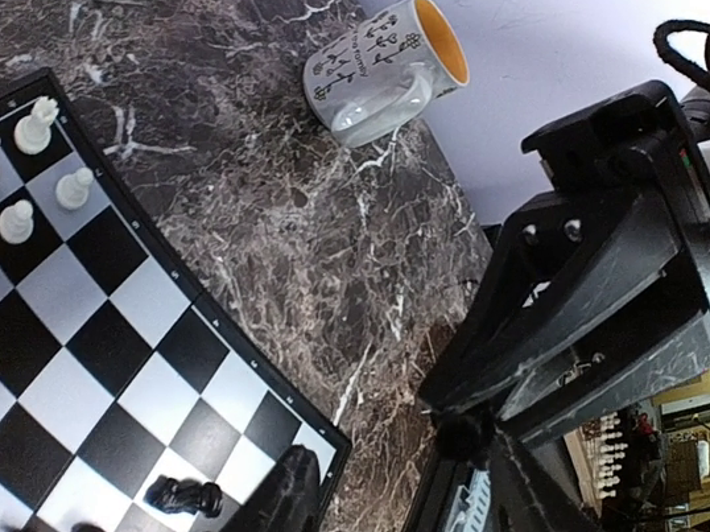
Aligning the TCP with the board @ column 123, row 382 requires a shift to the left.
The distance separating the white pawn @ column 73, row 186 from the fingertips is 0.17 m.
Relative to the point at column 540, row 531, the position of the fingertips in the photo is higher.
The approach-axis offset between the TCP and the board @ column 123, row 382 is 0.06 m.
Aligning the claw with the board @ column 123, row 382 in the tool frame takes 0.12 m to the left and 0.04 m down.
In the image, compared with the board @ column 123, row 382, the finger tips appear lower.
